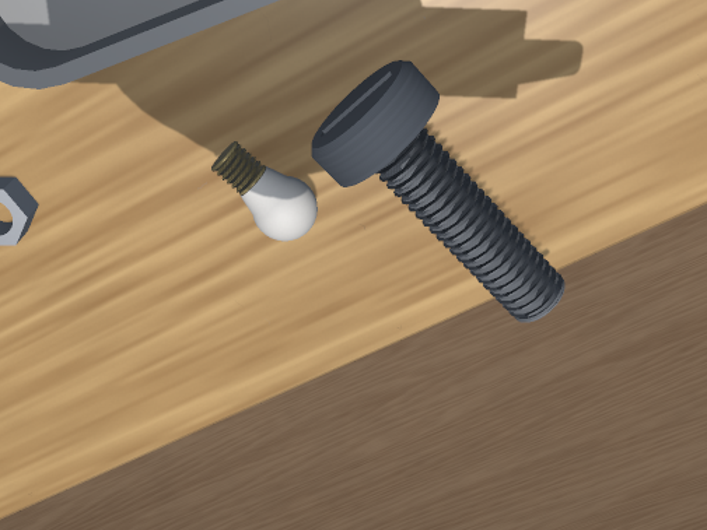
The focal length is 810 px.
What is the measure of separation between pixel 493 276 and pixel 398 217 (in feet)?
0.13

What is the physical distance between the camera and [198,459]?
1289 mm

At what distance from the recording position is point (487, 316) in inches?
45.44

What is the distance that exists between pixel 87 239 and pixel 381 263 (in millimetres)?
97

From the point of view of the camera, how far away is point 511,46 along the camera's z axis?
23.5cm

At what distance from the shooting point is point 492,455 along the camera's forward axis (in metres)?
1.28

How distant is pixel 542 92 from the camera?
0.24 m

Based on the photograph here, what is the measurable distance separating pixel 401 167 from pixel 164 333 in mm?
112

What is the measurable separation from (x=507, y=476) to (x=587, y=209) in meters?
1.11

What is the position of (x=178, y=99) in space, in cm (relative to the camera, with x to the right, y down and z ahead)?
(-5.3, -5.0, 24.4)

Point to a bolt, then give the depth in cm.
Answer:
(433, 185), 22.6 cm

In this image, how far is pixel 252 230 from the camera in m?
0.27

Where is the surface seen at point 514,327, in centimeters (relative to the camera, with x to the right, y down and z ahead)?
(23.0, 8.9, 116.3)

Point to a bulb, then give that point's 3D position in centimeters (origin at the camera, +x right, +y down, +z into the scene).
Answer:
[269,195], at (-2.5, -2.1, 24.0)

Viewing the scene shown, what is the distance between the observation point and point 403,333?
28.3cm

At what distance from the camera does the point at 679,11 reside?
229 mm
